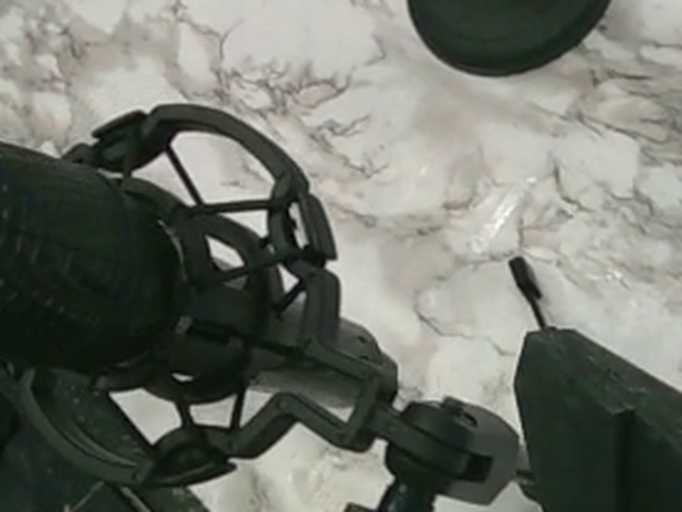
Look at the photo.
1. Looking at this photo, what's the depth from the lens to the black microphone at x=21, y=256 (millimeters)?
It's about 176 millimeters away.
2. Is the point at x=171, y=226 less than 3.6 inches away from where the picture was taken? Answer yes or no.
no
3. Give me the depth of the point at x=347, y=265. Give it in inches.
Maybe 20.1 inches.
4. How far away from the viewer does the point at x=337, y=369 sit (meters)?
0.216 meters, roughly.
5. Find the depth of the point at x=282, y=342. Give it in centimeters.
It's about 23.6 centimeters away.
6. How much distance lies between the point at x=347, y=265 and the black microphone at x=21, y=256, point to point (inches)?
Looks like 13.4 inches.
